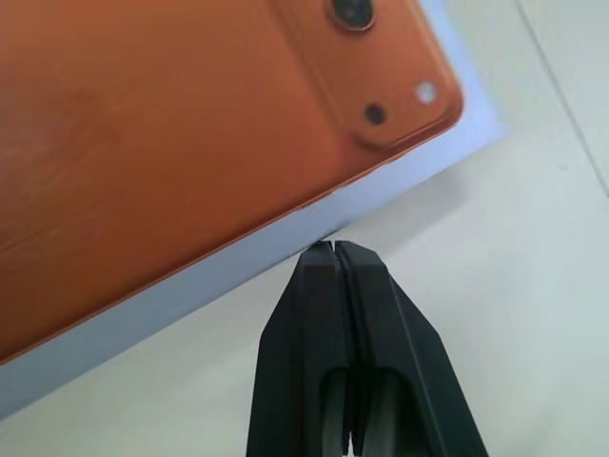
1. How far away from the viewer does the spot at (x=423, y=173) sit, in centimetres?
11.7 cm.
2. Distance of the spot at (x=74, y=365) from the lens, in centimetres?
8.8 cm.
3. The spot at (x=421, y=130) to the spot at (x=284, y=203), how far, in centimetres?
5.1 cm.
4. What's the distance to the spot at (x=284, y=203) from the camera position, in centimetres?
9.8 cm.
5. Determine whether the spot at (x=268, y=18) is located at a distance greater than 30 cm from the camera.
No.
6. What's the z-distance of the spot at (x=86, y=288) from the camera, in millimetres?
87 mm.
